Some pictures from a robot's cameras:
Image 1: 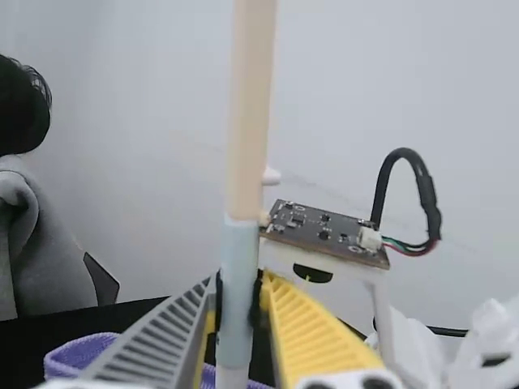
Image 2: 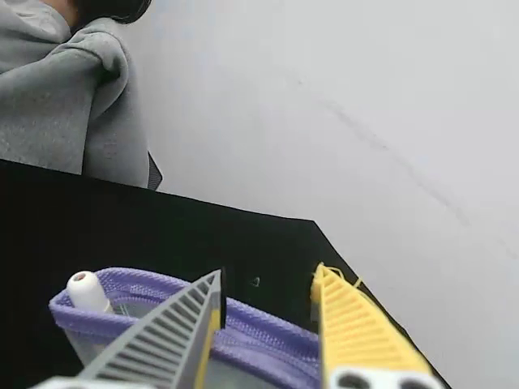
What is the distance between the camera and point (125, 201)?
around 0.49 metres

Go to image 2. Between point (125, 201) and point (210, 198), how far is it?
around 0.59 metres

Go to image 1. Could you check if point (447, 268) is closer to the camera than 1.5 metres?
yes

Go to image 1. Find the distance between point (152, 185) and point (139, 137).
around 0.16 metres

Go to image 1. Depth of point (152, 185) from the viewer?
around 1.13 metres

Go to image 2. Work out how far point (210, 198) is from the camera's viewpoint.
around 1.08 metres

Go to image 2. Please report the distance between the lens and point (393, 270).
around 0.72 metres

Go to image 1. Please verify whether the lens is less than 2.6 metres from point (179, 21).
yes

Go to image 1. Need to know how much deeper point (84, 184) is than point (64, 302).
around 0.80 metres

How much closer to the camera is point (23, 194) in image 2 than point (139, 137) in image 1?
0.75 metres

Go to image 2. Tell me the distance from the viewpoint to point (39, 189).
around 0.43 metres

